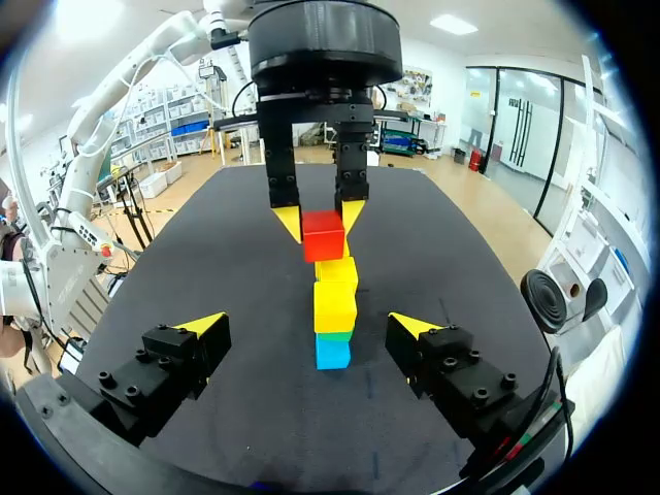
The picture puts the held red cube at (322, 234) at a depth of 16.3 centimetres.
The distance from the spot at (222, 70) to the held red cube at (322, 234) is 465.4 centimetres.
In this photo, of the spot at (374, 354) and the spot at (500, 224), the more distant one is the spot at (500, 224).
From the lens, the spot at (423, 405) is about 14.6 centimetres away.
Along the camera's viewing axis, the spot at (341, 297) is 15.7 centimetres out.
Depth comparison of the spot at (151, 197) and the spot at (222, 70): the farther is the spot at (222, 70).
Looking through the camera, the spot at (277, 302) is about 25.6 centimetres away.
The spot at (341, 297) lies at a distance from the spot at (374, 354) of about 9.7 centimetres.
